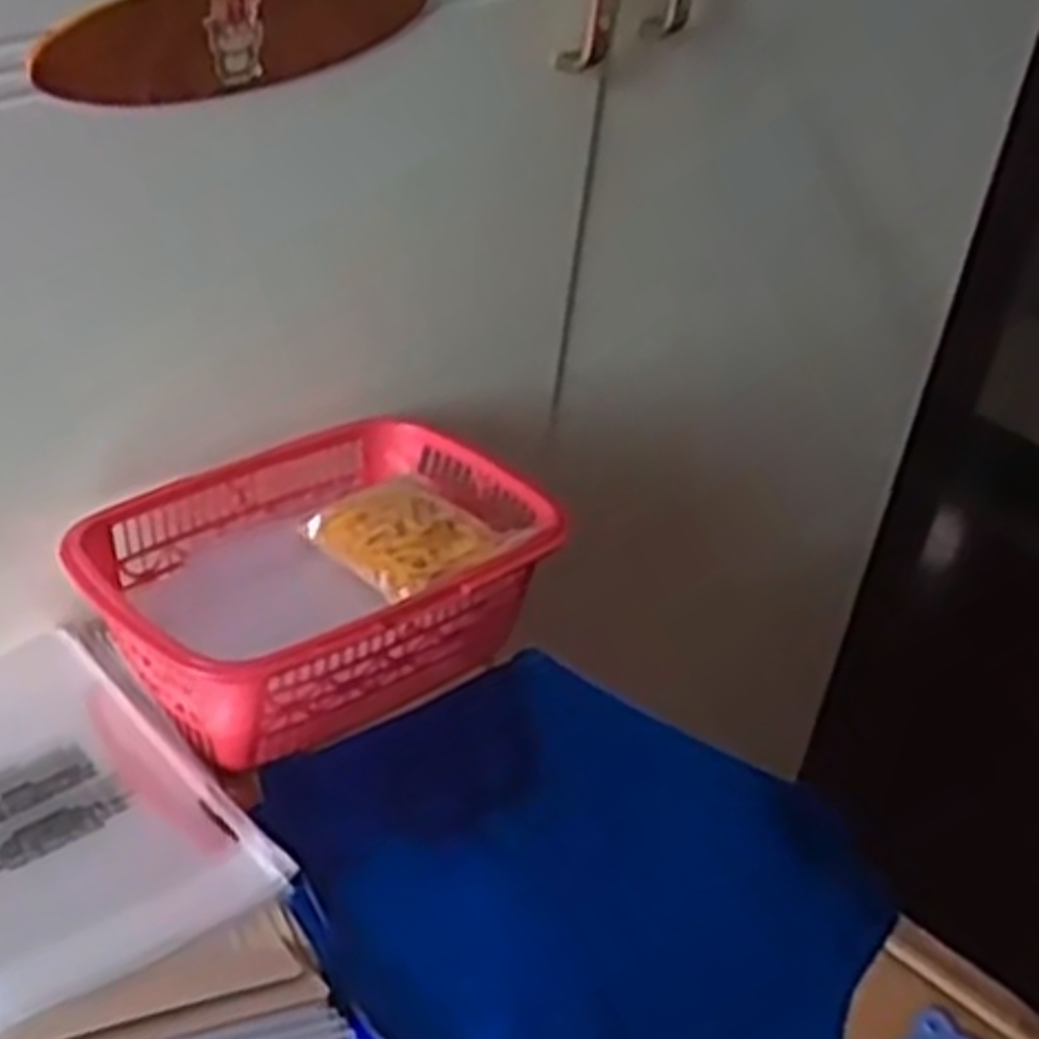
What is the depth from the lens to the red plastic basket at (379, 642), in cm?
67.7
